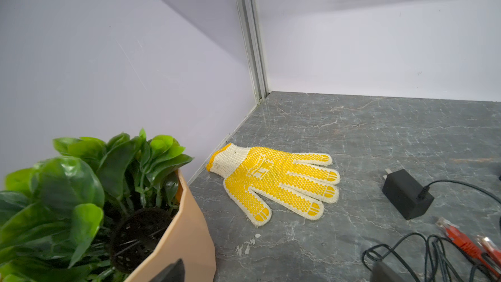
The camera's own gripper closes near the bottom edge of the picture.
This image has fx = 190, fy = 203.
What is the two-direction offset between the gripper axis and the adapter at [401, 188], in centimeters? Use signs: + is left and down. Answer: [-16.4, 4.2]
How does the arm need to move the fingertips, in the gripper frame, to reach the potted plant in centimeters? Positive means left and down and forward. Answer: [10.9, -1.5, 3.2]
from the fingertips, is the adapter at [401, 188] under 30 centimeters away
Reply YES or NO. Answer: YES
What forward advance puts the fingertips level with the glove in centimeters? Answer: 21.9
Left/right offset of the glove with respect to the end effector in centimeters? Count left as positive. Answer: -1.9
